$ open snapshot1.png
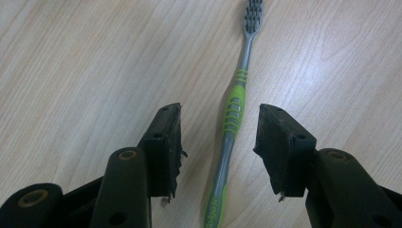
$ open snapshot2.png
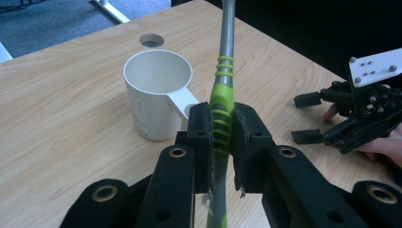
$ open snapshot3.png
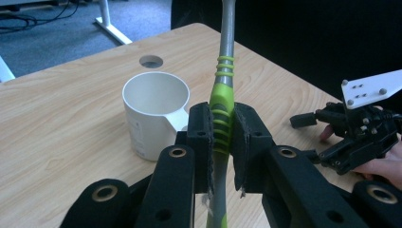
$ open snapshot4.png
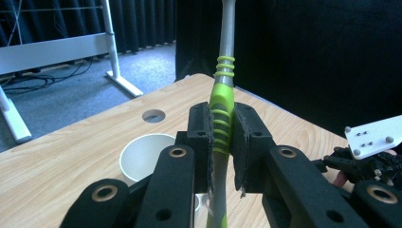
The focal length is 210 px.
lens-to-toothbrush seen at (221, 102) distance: 102 millimeters
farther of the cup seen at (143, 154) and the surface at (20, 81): The surface at (20, 81)
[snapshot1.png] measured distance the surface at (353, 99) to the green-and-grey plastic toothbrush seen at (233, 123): 92 millimeters
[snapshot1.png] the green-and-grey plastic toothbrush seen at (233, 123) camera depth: 147 millimeters
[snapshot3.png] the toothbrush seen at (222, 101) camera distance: 101 millimeters
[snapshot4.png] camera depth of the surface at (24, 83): 1680 millimeters
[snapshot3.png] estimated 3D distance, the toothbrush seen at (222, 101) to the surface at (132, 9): 2367 millimeters
